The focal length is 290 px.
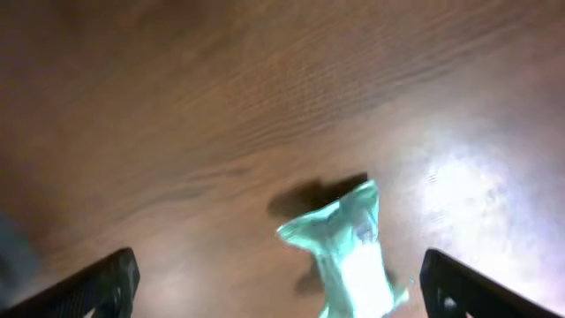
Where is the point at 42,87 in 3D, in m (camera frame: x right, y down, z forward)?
(-0.178, -0.054, 0.213)

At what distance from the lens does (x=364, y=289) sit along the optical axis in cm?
21.1

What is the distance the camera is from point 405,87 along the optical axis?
0.639ft

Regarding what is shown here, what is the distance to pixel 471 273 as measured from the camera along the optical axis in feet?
0.243

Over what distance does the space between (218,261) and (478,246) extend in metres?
0.228

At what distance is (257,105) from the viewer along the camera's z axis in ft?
0.678

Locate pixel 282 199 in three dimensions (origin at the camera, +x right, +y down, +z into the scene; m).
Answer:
(0.002, 0.033, 0.235)

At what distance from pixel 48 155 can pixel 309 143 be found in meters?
0.215

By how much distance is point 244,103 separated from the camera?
20.7 centimetres

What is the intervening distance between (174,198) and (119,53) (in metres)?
0.118

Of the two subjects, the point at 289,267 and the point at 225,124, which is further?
the point at 289,267

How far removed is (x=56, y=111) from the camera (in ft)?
0.722

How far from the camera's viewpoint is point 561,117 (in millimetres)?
195

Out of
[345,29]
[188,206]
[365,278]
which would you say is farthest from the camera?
[188,206]

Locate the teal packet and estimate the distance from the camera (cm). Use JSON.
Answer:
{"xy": [342, 252], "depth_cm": 20.6}

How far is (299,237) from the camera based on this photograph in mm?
226

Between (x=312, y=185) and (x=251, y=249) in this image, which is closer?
(x=312, y=185)
